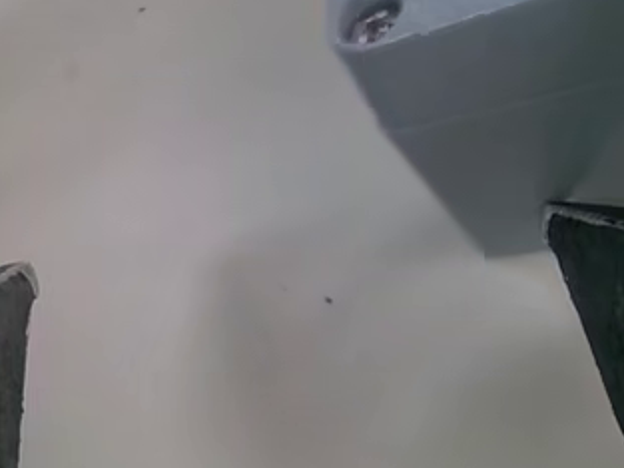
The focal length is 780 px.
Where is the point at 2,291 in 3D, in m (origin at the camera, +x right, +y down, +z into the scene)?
(-0.038, 0.007, 0.092)

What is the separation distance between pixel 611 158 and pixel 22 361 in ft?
0.25

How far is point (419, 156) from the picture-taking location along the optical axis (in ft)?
0.32

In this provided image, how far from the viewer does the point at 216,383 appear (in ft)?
0.45

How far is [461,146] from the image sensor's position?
0.10 metres

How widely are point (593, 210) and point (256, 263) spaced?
6.5 cm

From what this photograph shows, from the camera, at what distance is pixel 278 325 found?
0.14 metres

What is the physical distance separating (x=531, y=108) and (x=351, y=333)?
5.5 centimetres

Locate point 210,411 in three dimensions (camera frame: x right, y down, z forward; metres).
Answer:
(-0.018, 0.031, 0.135)

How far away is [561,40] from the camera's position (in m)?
0.08

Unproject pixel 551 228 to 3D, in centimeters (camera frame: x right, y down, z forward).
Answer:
(3.1, -0.1, 10.6)

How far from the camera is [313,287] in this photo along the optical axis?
13.7 cm

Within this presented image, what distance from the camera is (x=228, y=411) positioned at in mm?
134

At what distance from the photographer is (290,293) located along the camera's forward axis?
0.14m

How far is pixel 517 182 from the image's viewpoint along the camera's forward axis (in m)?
0.10
